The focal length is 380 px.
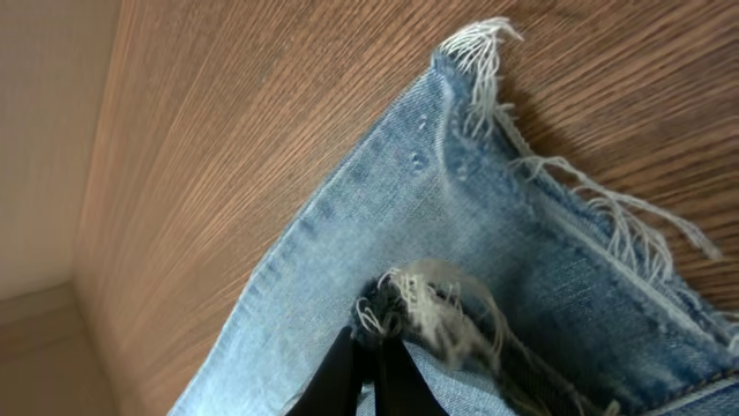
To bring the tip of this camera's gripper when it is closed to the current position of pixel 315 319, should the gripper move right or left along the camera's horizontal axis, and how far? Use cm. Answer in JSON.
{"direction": "left", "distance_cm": 2.5}

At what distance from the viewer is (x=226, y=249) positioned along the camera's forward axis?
0.767 ft

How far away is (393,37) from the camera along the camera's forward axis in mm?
118

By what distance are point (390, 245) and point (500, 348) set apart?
0.166 ft

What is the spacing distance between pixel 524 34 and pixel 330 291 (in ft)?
0.419

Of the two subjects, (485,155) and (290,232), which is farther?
(290,232)

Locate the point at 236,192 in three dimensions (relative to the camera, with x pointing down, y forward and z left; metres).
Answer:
(-0.008, 0.209, 0.072)

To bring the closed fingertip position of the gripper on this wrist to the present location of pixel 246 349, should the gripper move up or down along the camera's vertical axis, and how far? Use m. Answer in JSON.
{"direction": "down", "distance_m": 0.062}

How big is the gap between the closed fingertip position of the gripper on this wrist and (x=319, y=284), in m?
0.086

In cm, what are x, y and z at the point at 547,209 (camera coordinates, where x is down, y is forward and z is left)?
(0.1, 9.5, -4.6)

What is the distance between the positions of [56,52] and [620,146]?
343 millimetres

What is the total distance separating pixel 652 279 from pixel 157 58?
0.895ft

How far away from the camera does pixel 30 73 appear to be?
0.270 meters

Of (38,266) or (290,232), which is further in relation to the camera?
(38,266)

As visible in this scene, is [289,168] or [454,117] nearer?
[454,117]

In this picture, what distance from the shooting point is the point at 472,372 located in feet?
0.373

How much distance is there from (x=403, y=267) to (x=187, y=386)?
339mm

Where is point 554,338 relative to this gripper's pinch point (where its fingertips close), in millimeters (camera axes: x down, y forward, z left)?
(1, 6, -51)

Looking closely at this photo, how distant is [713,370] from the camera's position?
0.081 m

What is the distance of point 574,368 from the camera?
9.9cm

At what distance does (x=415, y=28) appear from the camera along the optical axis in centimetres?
11.3

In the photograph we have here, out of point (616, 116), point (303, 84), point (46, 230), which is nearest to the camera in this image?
point (616, 116)

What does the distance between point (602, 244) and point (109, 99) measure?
373 mm

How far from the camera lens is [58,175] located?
412 mm

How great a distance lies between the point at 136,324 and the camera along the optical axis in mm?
455

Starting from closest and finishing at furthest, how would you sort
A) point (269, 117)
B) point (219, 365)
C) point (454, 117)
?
point (454, 117) → point (269, 117) → point (219, 365)

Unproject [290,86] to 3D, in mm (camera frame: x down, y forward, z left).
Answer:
(-51, 157, 32)
